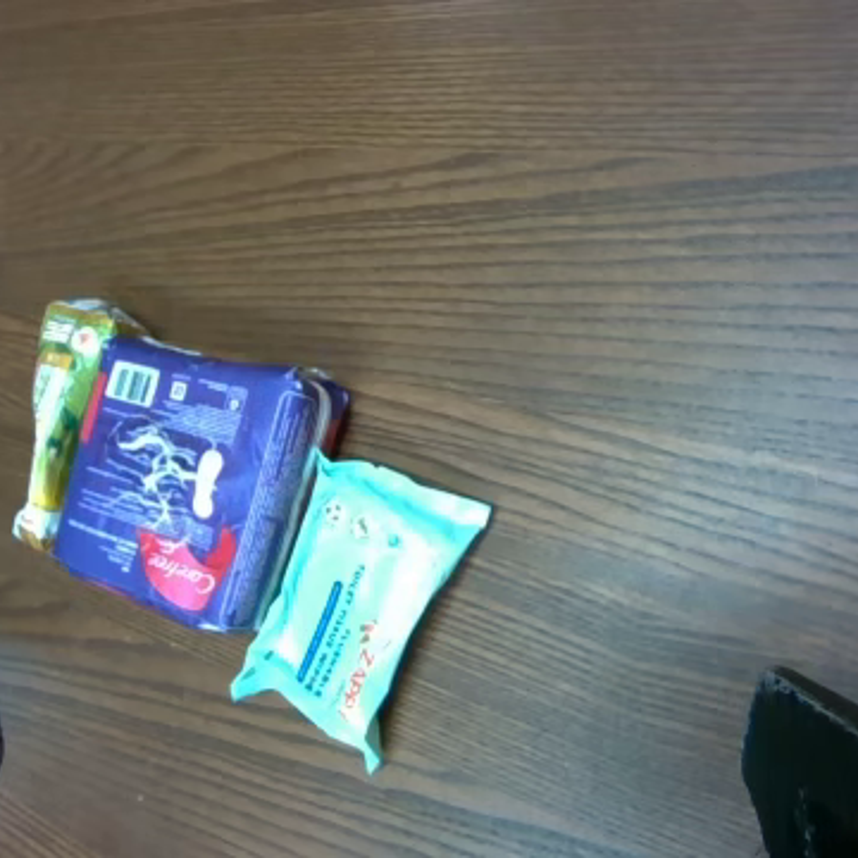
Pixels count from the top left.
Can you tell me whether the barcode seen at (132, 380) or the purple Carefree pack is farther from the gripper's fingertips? barcode
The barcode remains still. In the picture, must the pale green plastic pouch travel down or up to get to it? up
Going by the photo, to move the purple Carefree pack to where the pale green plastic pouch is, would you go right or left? right
